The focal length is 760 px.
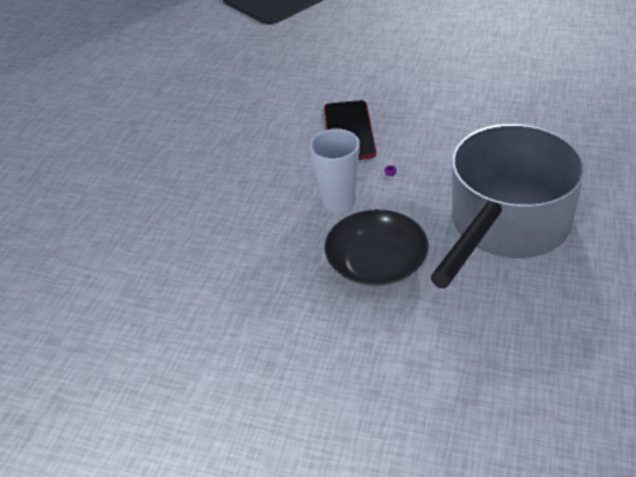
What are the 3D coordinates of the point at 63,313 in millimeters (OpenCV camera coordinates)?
(-323, 94, 988)

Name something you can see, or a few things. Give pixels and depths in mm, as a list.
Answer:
- pot (510, 178): 1099 mm
- bowl (376, 248): 1021 mm
- phone (353, 122): 1218 mm

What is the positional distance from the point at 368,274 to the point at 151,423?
0.320 m

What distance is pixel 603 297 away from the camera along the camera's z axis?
0.936 meters

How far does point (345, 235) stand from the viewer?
1.026 meters

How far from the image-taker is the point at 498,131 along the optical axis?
1048 mm

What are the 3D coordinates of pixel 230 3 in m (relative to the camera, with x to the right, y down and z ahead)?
(-0.181, -0.486, 1.541)

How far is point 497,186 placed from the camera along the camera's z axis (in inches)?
42.85

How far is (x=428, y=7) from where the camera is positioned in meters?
1.488

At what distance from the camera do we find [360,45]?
1.402 meters

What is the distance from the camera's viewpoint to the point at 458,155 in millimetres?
1026

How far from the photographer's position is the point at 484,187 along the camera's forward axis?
3.571ft
